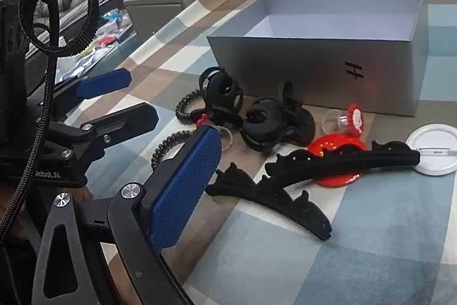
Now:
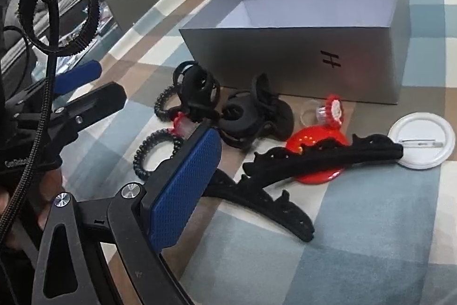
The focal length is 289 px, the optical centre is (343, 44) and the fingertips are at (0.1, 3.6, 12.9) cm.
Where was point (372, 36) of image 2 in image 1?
[394, 49]
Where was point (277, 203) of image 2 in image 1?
[296, 202]
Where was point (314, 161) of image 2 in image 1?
[334, 164]
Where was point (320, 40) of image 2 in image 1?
[344, 52]
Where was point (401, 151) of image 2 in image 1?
[417, 157]
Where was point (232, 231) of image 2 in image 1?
[248, 229]
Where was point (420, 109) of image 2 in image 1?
[436, 121]
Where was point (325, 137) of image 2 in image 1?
[345, 143]
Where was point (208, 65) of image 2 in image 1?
[234, 72]
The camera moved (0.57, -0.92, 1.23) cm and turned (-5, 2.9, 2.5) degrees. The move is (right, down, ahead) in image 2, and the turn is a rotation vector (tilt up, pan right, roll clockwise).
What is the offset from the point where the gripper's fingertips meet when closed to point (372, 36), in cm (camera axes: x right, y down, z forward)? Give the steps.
Same point in image 1: (394, 49)
Lens distortion: small
Without the rotation = (394, 49) rotated by (5, -2.9, -2.5) degrees = (379, 22)
Shift in y = 22 - 36 = -14 px
Pixels from centre = 22 - 44 = -22 px
Depth = (focal length × move down - pixels from centre × move ahead) / shift = (289 × (-0.92) - (-22) × 1.23) / (-14) = (-265.88 - (-27.06)) / (-14) = -238.82 / (-14) = 17.1 cm
Right of the camera = (x - centre x) × depth / focal length = (372 - 343) × 17.1 / 289 = 1.7 cm
Down from the camera = (y - centre y) × depth / focal length = (36 - 44) × 17.1 / 289 = -0.5 cm
From the fingertips = (right, down, depth) - fingertips = (1.7, -0.5, 17.1) - (0.1, 3.6, 12.9) = (1.6, -4.1, 4.2) cm
Between the fingers? no
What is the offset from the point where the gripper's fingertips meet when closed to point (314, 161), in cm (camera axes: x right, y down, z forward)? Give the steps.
Same point in image 1: (334, 164)
Lens distortion: small
Without the rotation = (334, 164) rotated by (5, -2.9, -2.5) degrees = (324, 136)
Shift in y = 136 - 161 = -25 px
Pixels from centre = 136 - 44 = 92 px
Depth = (focal length × move down - pixels from centre × move ahead) / shift = (289 × (-0.92) - 92 × 1.23) / (-25) = (-265.88 - 113.16) / (-25) = -379.04 / (-25) = 15.2 cm
Right of the camera ≈ -1.6 cm
Down from the camera ≈ 6.6 cm
From the fingertips = (right, down, depth) - fingertips = (-1.6, 6.6, 15.2) - (0.1, 3.6, 12.9) = (-1.7, 3.0, 2.3) cm
Between the fingers? no
